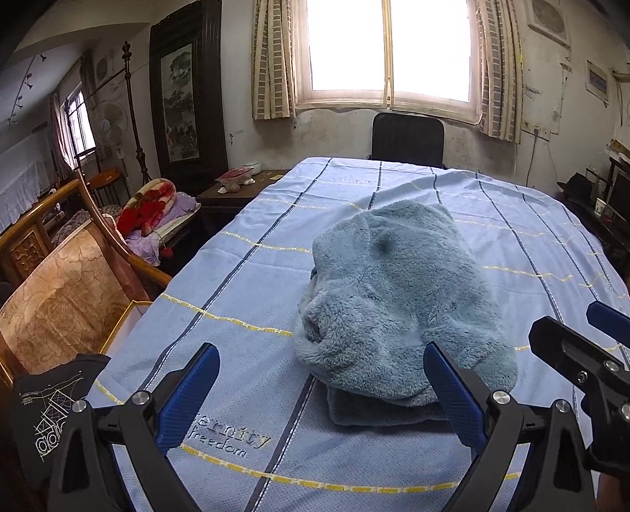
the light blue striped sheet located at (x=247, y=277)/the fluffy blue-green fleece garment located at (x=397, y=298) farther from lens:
The light blue striped sheet
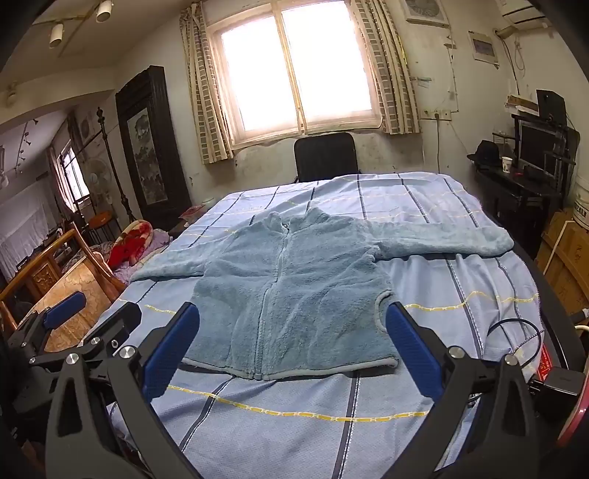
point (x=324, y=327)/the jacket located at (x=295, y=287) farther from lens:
The jacket located at (x=295, y=287)
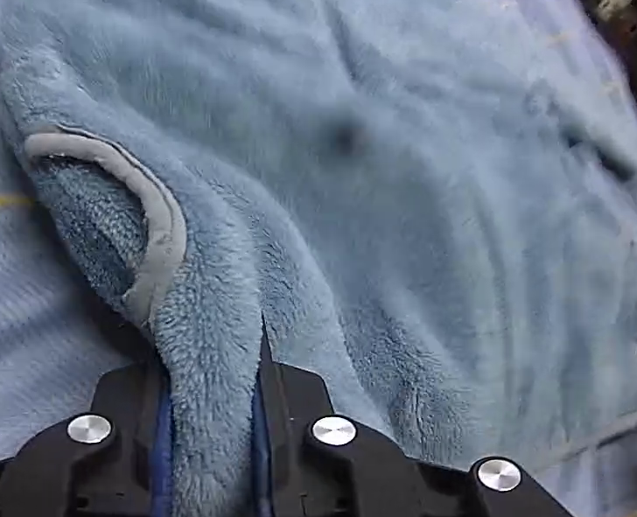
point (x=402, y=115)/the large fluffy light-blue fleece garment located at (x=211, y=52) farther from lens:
Point (x=402, y=115)
